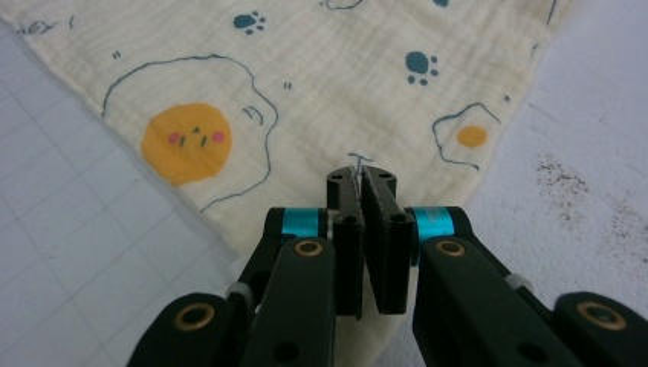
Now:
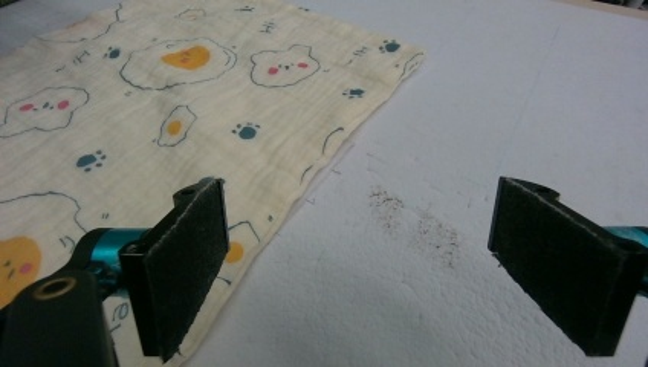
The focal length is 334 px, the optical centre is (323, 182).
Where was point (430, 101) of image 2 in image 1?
[621, 33]
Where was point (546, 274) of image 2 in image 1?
on the gripper
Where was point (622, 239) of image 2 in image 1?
on the gripper
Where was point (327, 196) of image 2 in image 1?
[475, 161]
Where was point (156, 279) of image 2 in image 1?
on the gripper
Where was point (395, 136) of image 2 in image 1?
[568, 82]
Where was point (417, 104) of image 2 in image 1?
[601, 36]
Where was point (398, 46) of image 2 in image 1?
out of view
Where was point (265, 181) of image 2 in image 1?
[385, 127]
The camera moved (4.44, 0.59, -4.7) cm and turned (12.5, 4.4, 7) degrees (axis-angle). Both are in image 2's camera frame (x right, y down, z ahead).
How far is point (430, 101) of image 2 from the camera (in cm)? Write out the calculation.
Match in image 1: (621, 33)
Lens distortion: small
Without the rotation = (621, 33) rotated by (-12.5, -4.4, -7) degrees = (545, 91)
Shift in x = 545 - 430 = 115 px
Pixels from centre = 545 - 323 = 222 px
Depth = (focal length × move right - pixels from centre × move ahead) / shift = (334 × 4.44 - 222 × (-4.7)) / 115 = (1482.96 - (-1043.4)) / 115 = 2526.36 / 115 = 22.0 cm
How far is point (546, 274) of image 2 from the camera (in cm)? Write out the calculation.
Match in image 1: it moves with the camera, so can't triangulate
Estimated depth ≈ 7.6 cm
